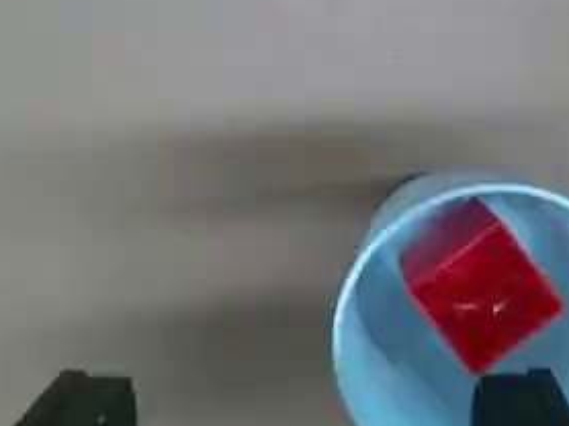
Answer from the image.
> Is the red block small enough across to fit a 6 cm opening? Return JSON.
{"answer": true}
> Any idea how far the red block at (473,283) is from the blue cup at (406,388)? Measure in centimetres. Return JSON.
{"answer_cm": 4}
